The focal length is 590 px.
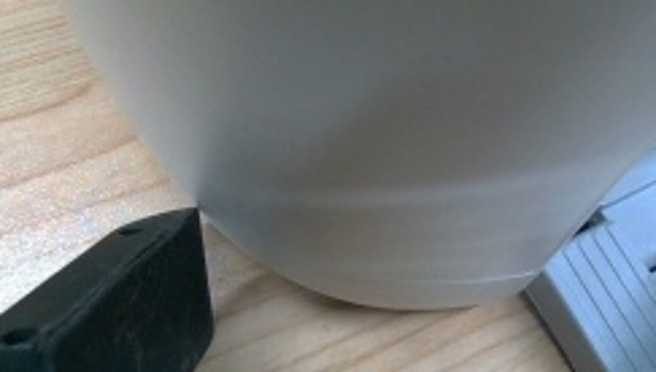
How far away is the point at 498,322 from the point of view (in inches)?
4.04

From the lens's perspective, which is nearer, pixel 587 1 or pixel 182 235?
pixel 587 1

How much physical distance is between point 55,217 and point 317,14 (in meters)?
0.082

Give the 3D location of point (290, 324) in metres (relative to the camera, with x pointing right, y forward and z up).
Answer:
(-0.006, 0.103, -0.024)

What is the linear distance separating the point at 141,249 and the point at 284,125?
2.6 cm

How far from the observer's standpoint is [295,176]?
71 millimetres

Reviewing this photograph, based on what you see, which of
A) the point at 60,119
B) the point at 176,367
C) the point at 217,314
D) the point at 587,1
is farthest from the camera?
the point at 60,119

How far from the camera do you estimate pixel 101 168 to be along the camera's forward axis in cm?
11.8

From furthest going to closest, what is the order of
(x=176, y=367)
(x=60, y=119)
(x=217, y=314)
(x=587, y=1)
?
(x=60, y=119) > (x=217, y=314) > (x=176, y=367) > (x=587, y=1)

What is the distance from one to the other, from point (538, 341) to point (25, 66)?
0.382 feet

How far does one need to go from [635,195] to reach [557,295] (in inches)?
0.95

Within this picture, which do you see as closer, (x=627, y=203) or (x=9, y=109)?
(x=627, y=203)

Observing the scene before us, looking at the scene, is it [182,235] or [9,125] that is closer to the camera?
[182,235]

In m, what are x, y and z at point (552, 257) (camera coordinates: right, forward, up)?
(0.038, 0.094, -0.012)

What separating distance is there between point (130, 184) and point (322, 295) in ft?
0.139

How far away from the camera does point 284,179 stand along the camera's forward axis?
7.2 centimetres

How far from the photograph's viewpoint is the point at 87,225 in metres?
0.112

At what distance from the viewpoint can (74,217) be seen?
0.113 m

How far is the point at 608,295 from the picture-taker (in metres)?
0.092

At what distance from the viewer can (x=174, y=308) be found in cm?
8.0

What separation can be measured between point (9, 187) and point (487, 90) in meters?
0.097

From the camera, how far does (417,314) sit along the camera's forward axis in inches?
4.08

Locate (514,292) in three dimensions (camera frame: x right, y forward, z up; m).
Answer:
(0.031, 0.095, -0.018)
